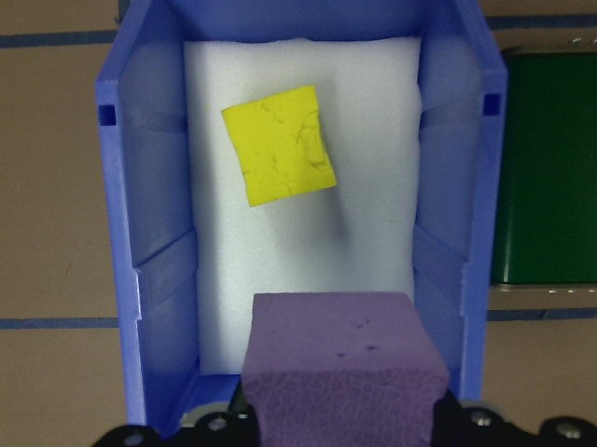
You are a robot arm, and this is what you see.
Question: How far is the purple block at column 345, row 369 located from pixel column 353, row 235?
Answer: 219mm

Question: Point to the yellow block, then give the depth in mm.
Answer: column 277, row 143, 257mm

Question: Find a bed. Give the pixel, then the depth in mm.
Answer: This photo doesn't show any bed.

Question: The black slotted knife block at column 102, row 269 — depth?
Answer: No black slotted knife block in view, so I can't say.

